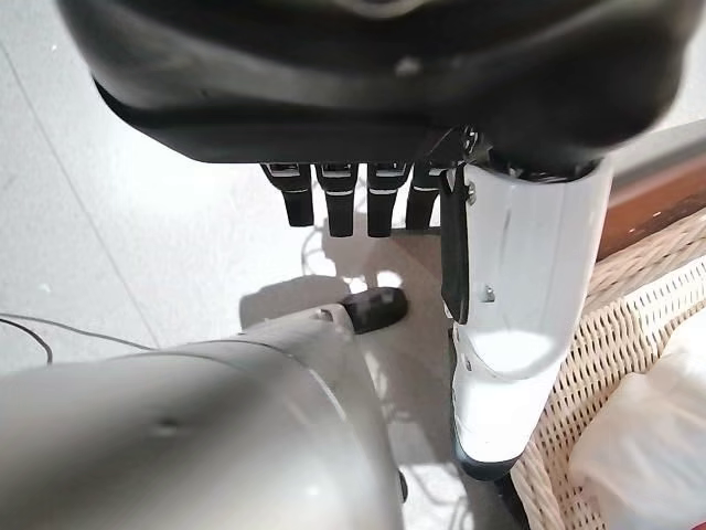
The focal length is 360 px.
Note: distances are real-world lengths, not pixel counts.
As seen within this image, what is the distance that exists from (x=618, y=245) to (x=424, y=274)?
0.318 m

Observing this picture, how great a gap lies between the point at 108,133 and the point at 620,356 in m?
0.674

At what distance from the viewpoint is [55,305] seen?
522 millimetres

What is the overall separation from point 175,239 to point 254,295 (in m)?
0.143

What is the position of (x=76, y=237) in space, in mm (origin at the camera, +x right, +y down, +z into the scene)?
(-417, -31, 526)

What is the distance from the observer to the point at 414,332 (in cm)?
56.0

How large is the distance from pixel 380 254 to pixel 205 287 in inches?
10.51

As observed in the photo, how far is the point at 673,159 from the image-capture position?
280 millimetres

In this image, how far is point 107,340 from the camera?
52.6 centimetres

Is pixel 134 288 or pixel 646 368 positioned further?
pixel 134 288

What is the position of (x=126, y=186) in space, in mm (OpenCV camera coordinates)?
(-350, -108, 536)

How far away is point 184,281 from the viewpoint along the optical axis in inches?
21.12

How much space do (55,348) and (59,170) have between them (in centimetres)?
25.9

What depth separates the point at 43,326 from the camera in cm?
52.1

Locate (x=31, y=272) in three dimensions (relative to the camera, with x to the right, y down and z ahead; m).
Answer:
(-0.479, 0.019, 0.521)

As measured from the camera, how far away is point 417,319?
1.843 feet

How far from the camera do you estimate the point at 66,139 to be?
1.741ft

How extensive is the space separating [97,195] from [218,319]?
0.254 metres

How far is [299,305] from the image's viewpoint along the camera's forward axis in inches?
21.56

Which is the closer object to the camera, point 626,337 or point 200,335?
point 626,337
